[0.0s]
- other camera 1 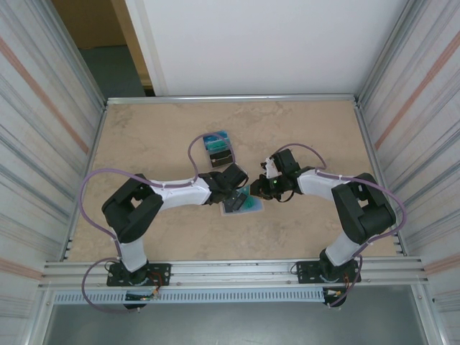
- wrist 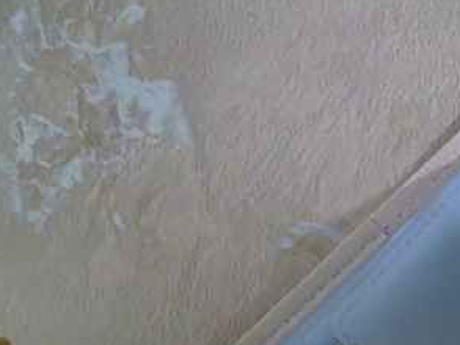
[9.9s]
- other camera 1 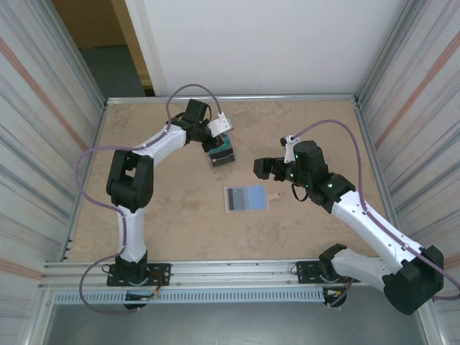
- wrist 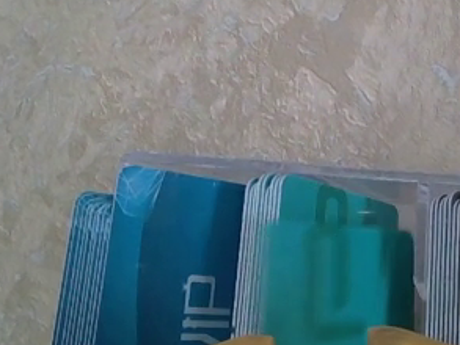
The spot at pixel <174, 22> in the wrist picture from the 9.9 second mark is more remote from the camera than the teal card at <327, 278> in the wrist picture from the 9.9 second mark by 8.8 centimeters.
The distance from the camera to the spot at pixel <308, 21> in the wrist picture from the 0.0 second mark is 11.0 centimeters.
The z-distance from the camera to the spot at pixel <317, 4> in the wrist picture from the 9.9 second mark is 20.1 centimeters.
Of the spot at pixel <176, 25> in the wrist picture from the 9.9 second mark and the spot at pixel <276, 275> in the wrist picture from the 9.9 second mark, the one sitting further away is the spot at pixel <176, 25> in the wrist picture from the 9.9 second mark.
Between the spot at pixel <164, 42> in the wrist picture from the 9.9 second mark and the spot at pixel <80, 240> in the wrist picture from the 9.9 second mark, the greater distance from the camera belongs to the spot at pixel <164, 42> in the wrist picture from the 9.9 second mark.
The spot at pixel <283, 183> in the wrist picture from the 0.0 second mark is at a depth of 11.2 centimeters.
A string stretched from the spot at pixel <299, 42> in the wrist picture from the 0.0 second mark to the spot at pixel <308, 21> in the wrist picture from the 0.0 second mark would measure 0.4 centimeters.
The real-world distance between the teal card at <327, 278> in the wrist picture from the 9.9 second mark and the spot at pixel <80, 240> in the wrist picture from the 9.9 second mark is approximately 5.1 centimeters.
